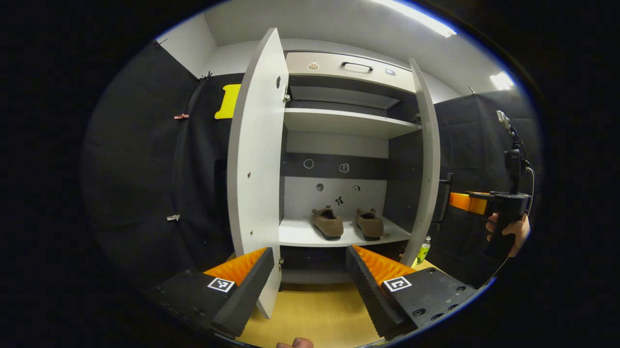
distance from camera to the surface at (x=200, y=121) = 756 millimetres.
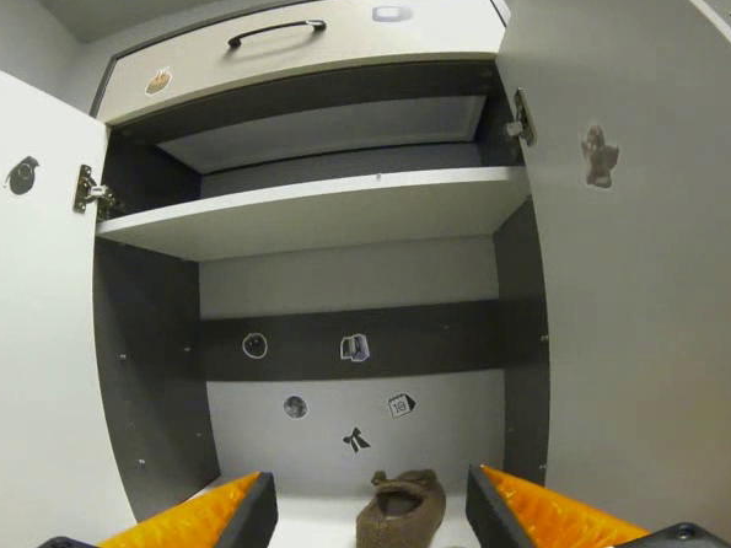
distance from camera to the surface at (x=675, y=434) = 126 millimetres.
